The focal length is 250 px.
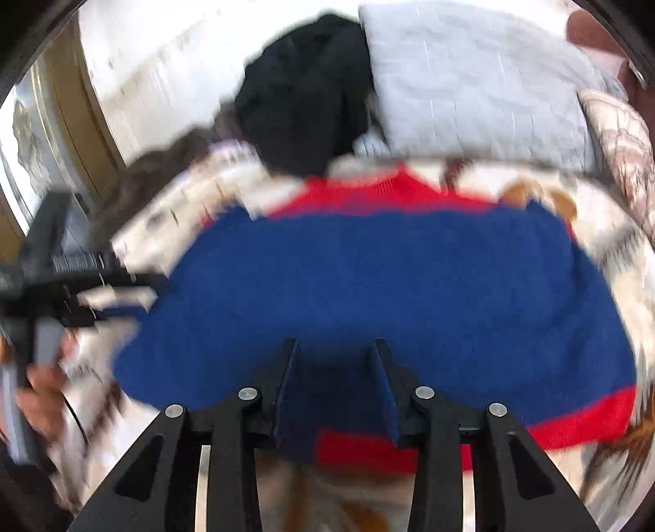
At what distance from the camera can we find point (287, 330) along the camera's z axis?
161 millimetres

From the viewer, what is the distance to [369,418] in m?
0.12

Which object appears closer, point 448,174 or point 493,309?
point 493,309

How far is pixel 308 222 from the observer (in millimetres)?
230

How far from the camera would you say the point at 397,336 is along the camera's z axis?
0.14m

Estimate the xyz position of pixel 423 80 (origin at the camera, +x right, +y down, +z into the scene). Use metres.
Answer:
(0.134, -0.293, 0.265)

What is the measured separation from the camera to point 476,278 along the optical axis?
155mm

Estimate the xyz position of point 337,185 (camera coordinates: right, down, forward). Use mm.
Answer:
(6, -113, 286)

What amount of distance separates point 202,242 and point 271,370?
20.9cm

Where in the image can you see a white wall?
[164,74]

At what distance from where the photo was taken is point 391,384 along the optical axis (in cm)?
8.5

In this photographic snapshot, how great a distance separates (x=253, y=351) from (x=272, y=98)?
0.44m

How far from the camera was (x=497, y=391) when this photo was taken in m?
0.11

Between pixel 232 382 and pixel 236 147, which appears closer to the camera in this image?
pixel 232 382

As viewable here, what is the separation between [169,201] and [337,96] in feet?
1.34

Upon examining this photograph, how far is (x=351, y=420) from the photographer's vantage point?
0.12 meters

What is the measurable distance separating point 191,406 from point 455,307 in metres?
0.19

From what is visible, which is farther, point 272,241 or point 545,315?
point 272,241
